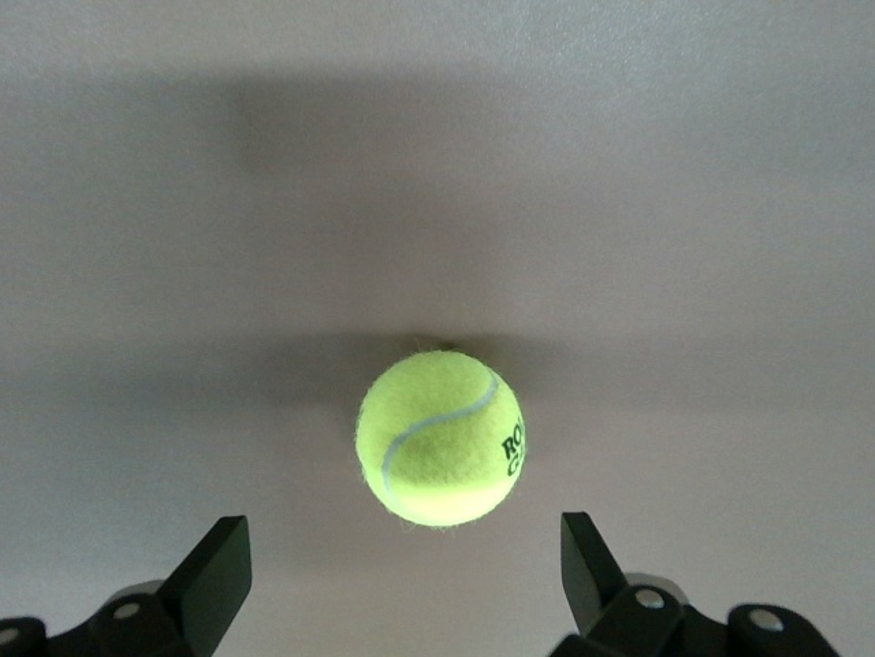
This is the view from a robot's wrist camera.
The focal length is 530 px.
How wide does the hand have to open to take the tennis ball at (439, 430)?
=> 6.3 cm
